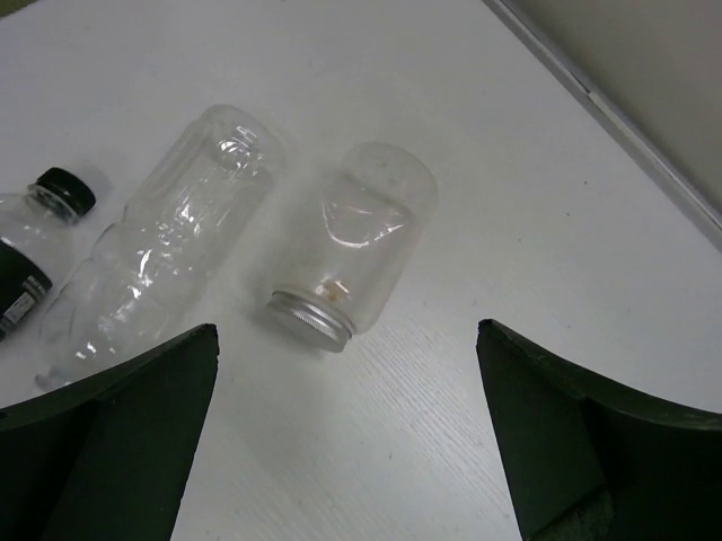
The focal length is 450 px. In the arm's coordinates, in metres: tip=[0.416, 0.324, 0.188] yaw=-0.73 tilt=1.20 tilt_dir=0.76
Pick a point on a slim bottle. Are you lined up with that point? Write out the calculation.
Slim bottle: pixel (126, 299)
Going straight down, the gripper lands at: (310, 376)
Error right in the image ≈ -0.106 m
Error up in the image ≈ 0.036 m
Image right, in the arm's axes = (cos(yaw), sin(yaw)) = (cos(-0.73), sin(-0.73)) = (0.745, -0.667)
Image up, in the arm's axes = (-sin(yaw), cos(yaw)) = (0.667, 0.745)
Move = error right × image right + error up × image up = -0.106 × (0.745, -0.667) + 0.036 × (0.667, 0.745) = (-0.055, 0.098) m
New position = tip + move = (0.416, 0.324) + (-0.055, 0.098) = (0.361, 0.422) m
Length of the move = √((-0.055)² + 0.098²) = 0.112 m
Lined up (within 0.02 m)? 0.112 ≥ 0.02, so no
